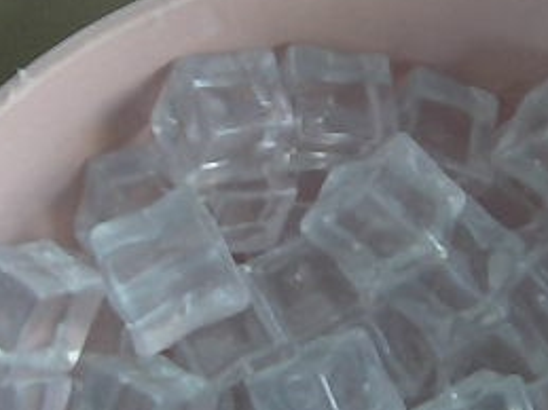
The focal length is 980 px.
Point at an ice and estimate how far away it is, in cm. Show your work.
Location: (22, 303)
Endpoints: (1, 370), (44, 242)
Apparent size = sqrt((44 - 1)^2 + (370 - 242)^2) = 135 px
Physical size: about 2.7 cm
Depth = focal length * physical size / apparent size = 980 * 2.7 / 135 = 19.6 cm
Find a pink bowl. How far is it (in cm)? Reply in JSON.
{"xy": [498, 22], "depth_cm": 20.1}
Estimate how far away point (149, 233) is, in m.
0.203
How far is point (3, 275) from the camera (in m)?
0.194
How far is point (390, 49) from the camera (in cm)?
21.2
